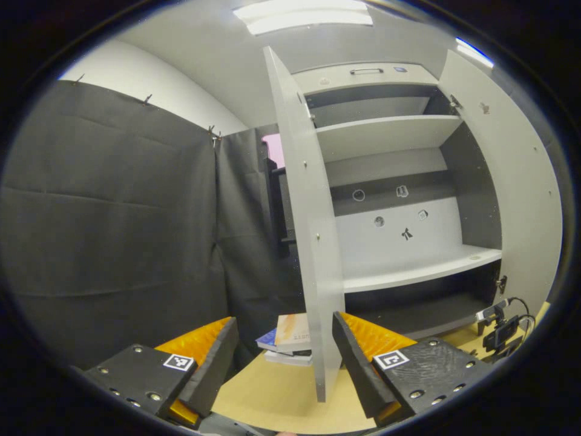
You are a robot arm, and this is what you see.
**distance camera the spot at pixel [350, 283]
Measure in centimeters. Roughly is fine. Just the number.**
46

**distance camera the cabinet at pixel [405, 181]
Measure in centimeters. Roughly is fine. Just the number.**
67

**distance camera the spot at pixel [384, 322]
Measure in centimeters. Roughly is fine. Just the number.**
48

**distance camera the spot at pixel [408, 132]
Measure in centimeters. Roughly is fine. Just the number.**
51

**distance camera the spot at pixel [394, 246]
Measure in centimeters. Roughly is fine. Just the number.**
66

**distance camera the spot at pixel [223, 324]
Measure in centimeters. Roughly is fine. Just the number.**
13

